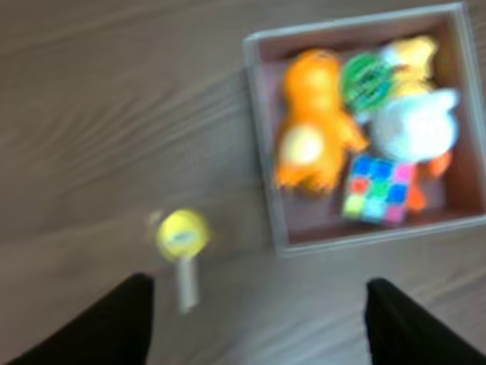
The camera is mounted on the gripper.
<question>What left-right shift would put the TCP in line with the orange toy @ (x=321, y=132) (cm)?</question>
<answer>5 centimeters to the right</answer>
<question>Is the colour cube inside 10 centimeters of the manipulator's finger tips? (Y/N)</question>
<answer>N</answer>
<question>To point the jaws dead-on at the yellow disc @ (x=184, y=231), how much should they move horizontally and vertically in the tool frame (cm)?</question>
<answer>8 centimeters to the left; 17 centimeters down</answer>
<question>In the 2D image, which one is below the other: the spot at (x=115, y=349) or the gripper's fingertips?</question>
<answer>the spot at (x=115, y=349)</answer>
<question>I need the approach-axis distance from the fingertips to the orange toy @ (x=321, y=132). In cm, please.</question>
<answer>25 centimeters</answer>
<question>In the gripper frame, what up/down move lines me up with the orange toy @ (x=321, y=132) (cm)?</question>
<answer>6 centimeters down</answer>
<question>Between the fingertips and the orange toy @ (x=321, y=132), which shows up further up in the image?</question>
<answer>the orange toy @ (x=321, y=132)</answer>
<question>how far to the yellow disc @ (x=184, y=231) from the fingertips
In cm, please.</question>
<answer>32 centimeters</answer>
